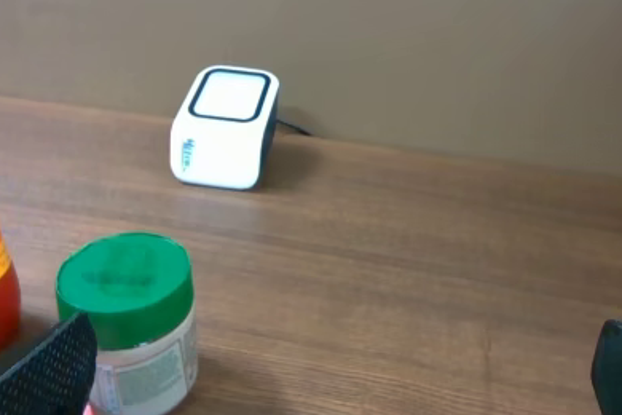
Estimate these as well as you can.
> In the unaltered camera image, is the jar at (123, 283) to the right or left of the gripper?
Left.
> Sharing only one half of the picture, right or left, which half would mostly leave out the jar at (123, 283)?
Right.
